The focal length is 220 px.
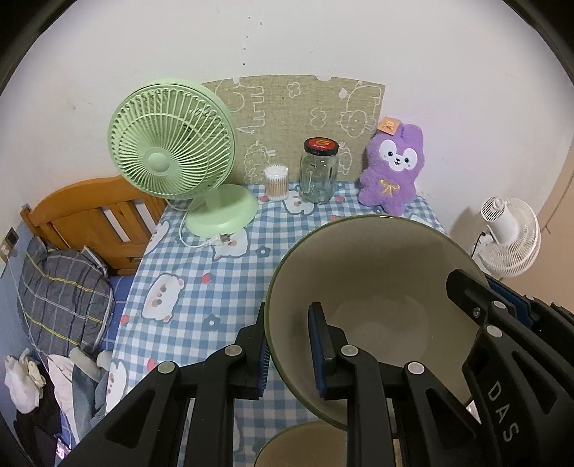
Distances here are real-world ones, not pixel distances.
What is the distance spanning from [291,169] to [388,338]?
48.1 cm

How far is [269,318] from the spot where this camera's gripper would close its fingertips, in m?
0.038

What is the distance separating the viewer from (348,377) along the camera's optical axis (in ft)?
0.223

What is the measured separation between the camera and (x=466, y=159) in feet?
1.544

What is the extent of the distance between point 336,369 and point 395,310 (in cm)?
8.3

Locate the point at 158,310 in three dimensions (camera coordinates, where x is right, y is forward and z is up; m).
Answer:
(-0.232, 0.329, -0.105)

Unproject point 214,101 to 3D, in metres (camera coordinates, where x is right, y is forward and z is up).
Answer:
(-0.095, 0.219, 0.189)

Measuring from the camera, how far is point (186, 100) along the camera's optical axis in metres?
0.203

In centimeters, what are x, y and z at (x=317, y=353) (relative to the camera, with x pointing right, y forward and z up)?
(1.1, 8.0, -4.0)

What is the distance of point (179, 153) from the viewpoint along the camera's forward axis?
24.7 cm

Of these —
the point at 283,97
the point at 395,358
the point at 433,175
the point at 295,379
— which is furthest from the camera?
the point at 433,175

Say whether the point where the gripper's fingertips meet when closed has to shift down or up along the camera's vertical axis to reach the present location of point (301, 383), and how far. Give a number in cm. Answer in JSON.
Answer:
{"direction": "down", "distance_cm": 2.3}

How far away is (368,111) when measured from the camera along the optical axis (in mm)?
405

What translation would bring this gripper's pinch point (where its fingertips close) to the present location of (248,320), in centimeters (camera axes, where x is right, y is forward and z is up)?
(-6.4, 19.7, -7.3)

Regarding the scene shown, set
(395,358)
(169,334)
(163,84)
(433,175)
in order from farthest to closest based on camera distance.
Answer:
(433,175) → (169,334) → (163,84) → (395,358)

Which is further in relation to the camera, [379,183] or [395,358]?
[379,183]

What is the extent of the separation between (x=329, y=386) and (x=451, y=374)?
0.079 metres

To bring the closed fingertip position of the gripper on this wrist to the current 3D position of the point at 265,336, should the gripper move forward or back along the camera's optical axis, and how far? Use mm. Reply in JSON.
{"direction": "back", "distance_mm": 41}

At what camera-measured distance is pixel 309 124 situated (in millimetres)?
434

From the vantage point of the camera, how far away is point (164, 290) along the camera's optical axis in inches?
13.76

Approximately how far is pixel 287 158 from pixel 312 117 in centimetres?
12.1

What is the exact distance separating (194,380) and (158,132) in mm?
282

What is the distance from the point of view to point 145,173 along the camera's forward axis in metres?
0.263

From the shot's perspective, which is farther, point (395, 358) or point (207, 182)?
point (207, 182)

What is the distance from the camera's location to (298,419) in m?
0.233

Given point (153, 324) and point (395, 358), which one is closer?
point (395, 358)

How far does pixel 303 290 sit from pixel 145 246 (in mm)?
766
